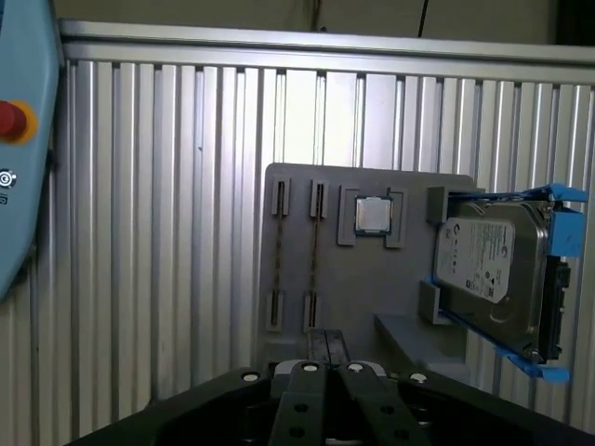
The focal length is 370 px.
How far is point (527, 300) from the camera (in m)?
0.230
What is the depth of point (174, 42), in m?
0.352
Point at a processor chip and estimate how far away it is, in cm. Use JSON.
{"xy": [374, 216], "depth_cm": 34.9}
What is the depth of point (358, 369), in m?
0.114
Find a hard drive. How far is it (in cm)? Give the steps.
Location: (488, 269)
Opposite edges: (500, 344), (503, 201)
Size in pixels = sqrt((503 - 500)^2 + (344 - 201)^2) = 143 px
Physical size: about 10.0 cm
Distance = focal length * physical size / size in pixels = 370 * 10.0 / 143 = 25.9 cm
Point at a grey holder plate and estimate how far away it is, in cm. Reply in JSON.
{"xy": [363, 297], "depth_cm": 36.5}
